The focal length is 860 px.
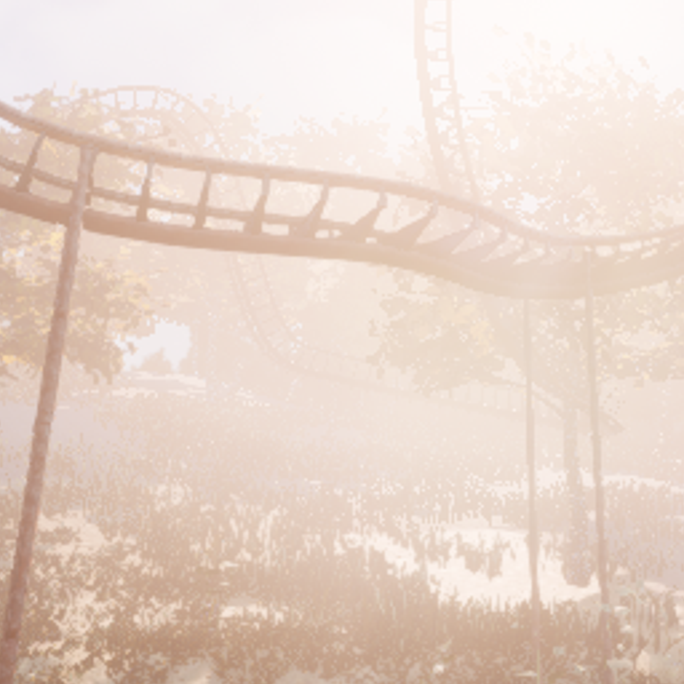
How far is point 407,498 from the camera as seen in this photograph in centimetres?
4292

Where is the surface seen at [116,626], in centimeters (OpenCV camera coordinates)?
(-554, 715, 2598)

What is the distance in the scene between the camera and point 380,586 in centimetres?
2976

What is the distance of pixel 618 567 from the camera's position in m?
34.4

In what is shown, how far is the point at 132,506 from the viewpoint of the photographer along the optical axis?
39.6m

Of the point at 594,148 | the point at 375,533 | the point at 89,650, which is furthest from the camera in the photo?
the point at 375,533

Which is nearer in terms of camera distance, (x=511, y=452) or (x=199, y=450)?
(x=199, y=450)

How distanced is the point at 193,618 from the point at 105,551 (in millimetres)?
6483

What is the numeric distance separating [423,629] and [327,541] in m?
11.4

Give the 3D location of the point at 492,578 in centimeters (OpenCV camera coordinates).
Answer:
(570, 822, 3217)

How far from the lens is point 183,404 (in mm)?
66570

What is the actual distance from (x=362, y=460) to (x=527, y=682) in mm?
39170

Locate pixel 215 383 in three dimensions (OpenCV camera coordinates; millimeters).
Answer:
(-9805, 2744, 77006)

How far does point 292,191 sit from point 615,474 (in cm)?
3797

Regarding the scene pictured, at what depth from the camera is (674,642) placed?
2097cm

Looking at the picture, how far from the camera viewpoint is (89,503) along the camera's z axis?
126ft

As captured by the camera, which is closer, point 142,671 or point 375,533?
point 142,671

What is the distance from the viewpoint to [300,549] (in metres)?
34.9

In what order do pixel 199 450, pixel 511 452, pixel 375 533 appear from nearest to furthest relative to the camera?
pixel 375 533, pixel 199 450, pixel 511 452

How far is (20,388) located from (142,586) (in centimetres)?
3635

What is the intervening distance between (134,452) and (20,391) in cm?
1877

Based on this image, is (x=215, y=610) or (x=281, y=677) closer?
(x=281, y=677)

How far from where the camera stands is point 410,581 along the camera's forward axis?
2852 centimetres
